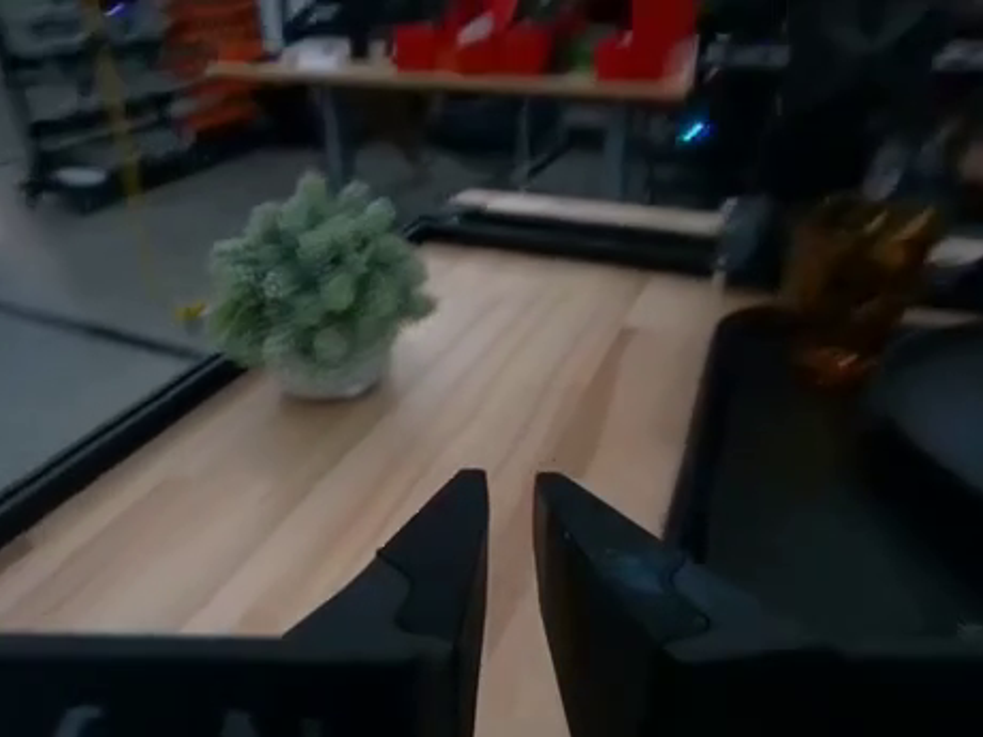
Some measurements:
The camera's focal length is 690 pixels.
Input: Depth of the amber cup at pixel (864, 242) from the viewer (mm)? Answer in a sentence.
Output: From the lens, the amber cup at pixel (864, 242) is about 451 mm away.
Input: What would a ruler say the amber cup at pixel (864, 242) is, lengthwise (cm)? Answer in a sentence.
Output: From one end to the other, the amber cup at pixel (864, 242) is roughly 12.7 cm.
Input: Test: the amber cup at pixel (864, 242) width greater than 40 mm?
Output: Yes.
